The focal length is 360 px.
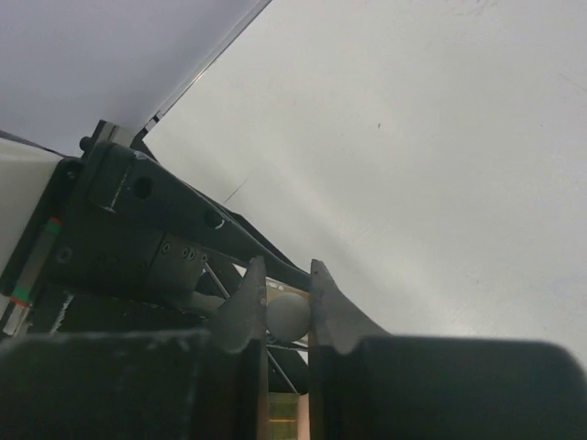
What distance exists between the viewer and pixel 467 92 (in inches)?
17.32

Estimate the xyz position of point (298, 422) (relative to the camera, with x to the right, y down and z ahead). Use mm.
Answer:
(4, 214, 385)

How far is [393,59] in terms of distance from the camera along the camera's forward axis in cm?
48.3

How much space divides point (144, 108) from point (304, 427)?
0.59 metres

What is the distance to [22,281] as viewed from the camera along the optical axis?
4.54 inches

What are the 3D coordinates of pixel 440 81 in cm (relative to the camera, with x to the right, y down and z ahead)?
(18.7, -18.4, 45.5)

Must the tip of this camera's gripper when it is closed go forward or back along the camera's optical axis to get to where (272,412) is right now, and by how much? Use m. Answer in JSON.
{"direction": "forward", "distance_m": 0.236}

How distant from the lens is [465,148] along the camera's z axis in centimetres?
42.8

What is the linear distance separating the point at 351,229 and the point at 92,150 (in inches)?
14.26

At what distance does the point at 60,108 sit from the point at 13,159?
57.2 cm

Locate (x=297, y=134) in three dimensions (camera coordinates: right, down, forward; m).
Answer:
(0.004, -0.129, 0.510)

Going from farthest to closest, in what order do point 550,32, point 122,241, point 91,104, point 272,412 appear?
1. point 91,104
2. point 550,32
3. point 272,412
4. point 122,241

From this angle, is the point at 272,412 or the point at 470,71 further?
the point at 470,71

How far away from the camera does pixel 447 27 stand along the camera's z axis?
0.47 m

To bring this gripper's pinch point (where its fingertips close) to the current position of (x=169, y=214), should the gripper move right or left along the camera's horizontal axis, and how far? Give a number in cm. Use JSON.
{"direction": "left", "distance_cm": 4.5}

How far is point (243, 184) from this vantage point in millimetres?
524

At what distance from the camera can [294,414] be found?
385 millimetres

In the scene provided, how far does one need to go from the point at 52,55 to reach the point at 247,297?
0.59m

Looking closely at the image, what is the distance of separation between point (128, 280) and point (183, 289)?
0.04 metres

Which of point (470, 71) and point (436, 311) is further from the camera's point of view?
point (470, 71)

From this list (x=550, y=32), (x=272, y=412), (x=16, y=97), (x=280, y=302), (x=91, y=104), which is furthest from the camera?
(x=91, y=104)

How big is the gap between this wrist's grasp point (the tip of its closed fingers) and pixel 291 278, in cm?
2.0

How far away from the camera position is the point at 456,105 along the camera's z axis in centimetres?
44.1

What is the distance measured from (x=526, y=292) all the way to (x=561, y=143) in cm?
17.1

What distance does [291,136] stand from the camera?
513 millimetres

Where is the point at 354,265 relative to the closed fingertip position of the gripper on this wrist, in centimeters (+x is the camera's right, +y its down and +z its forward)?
(7.6, 3.3, 29.4)

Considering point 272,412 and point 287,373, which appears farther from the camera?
point 287,373
